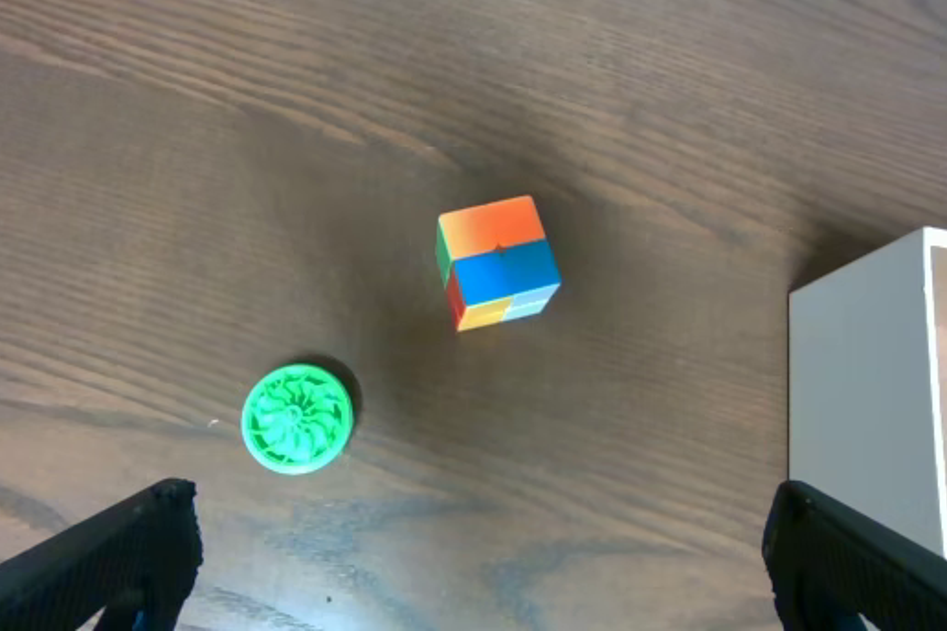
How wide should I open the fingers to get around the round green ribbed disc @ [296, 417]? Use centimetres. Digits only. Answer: 5.3
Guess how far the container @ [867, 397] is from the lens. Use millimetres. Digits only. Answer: 277
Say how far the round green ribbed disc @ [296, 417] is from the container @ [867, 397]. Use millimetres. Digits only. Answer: 268
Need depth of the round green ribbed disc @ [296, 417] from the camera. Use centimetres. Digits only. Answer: 28.2
